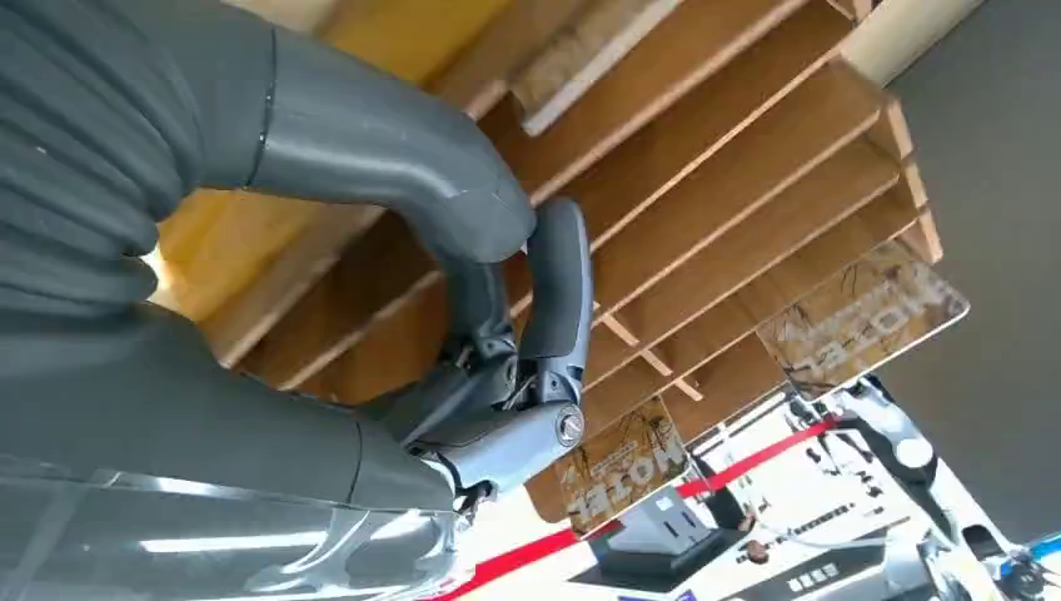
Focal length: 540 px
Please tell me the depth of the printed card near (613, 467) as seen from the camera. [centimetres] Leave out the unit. 21.7
